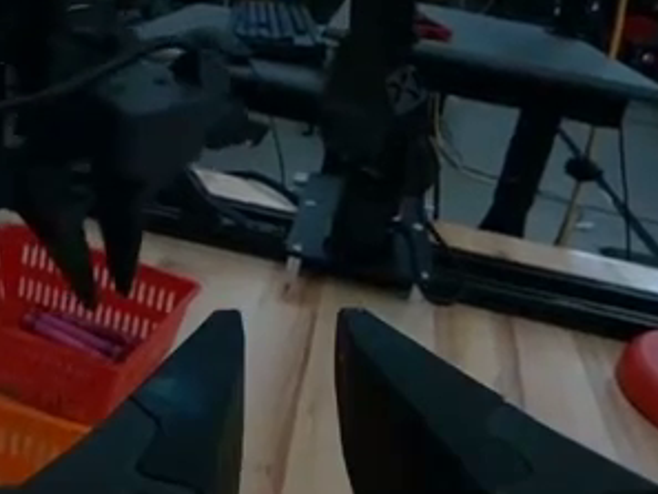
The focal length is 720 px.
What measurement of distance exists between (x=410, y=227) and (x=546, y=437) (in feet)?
1.96

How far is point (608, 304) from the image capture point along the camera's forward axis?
2.213ft

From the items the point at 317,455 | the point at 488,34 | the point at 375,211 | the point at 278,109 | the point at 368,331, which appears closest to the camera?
the point at 368,331

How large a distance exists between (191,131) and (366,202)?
1.052ft

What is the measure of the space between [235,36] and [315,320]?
2.119 ft

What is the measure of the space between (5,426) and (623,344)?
1.658 feet

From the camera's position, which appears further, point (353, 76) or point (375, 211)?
point (375, 211)

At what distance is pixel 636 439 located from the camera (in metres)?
0.52

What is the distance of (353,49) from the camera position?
55.2 centimetres

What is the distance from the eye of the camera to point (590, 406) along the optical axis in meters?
0.55

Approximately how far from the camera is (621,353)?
601 millimetres

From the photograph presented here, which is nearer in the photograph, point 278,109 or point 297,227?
point 297,227

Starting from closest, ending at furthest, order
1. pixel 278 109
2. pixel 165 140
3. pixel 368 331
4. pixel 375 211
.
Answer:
pixel 368 331 < pixel 165 140 < pixel 375 211 < pixel 278 109

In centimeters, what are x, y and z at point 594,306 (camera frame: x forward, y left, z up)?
(65.8, -22.3, -5.0)

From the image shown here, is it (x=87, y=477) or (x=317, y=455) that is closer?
(x=87, y=477)

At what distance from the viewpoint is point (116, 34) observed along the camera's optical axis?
0.32 metres

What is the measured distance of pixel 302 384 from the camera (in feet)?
1.61

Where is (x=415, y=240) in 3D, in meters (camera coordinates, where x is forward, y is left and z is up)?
(0.658, -0.073, 0.007)

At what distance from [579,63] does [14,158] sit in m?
0.94

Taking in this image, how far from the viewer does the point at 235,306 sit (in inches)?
21.98

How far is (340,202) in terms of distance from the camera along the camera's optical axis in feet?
2.08

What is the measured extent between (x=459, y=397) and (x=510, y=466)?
1.4 cm

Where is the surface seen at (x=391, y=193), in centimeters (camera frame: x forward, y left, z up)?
(62.2, -4.9, 4.5)
